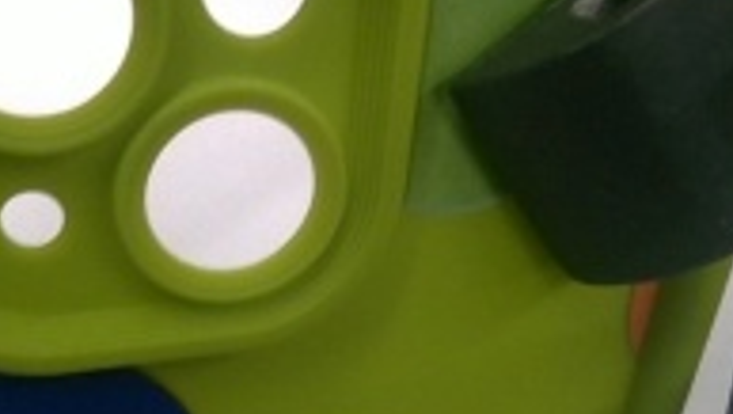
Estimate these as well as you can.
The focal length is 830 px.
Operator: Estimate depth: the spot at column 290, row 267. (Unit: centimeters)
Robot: 6.0cm
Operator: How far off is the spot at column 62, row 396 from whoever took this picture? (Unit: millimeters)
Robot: 61mm
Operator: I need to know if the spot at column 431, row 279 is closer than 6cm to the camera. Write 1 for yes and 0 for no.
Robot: 0
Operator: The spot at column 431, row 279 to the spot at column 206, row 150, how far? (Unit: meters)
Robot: 0.201m
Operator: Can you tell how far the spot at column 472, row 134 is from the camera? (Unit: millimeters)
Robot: 70mm
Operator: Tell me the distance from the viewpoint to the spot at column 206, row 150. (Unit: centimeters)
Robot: 26.6cm
